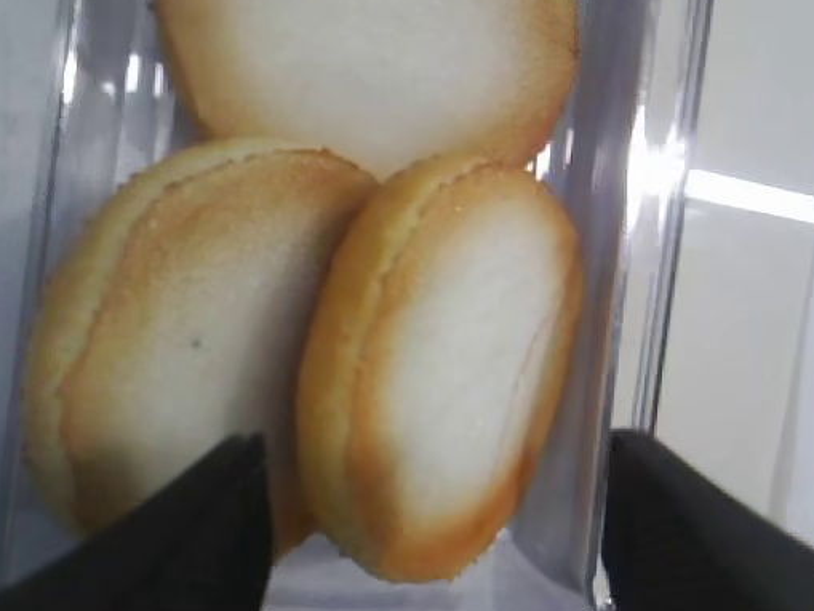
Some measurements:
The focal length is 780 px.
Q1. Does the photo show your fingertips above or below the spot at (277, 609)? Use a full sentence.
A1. The fingertips appear above the spot at (277, 609) in the photo.

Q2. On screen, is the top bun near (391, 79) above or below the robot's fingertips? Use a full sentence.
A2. The top bun near (391, 79) appears above the robot's fingertips in the frame.

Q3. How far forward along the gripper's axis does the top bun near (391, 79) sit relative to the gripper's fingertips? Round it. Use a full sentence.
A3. Measured along the approach axis, the fingertips are short of the top bun near (391, 79) by 3 inches.

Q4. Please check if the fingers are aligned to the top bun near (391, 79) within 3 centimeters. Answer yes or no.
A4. no

